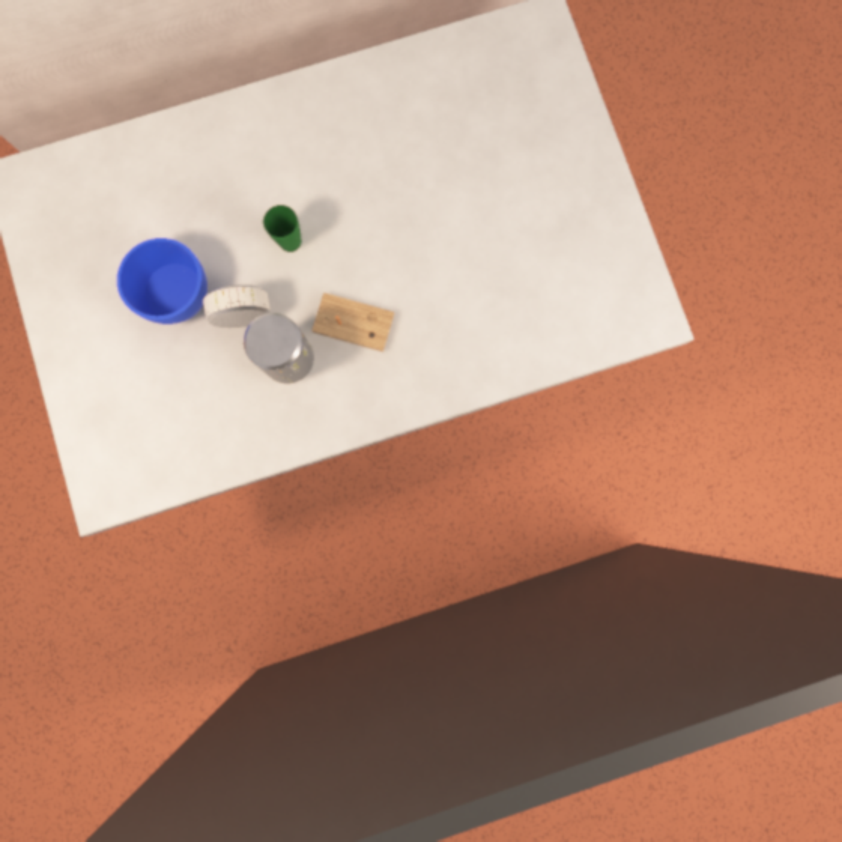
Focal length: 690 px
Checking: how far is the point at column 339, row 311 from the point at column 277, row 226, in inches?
5.9 in.
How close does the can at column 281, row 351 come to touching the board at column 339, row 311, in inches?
0.5 in.
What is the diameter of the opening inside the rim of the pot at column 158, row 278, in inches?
4.1 in.
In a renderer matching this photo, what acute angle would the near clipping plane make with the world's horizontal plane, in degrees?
7°.
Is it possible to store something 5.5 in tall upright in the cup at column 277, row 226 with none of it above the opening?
No.
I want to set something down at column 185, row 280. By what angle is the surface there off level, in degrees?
0°.
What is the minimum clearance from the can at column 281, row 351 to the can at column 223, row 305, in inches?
0.8 in.
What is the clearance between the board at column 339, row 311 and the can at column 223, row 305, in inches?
2.4 in.
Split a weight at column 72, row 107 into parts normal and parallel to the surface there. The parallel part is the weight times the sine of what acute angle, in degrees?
90°.
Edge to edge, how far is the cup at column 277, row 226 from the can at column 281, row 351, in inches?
4.4 in.
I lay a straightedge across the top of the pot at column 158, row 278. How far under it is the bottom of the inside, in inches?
2.3 in.
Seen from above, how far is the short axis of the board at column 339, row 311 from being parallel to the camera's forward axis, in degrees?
16°.
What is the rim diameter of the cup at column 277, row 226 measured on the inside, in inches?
1.8 in.
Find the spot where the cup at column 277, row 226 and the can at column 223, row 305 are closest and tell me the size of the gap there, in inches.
2.6 in.
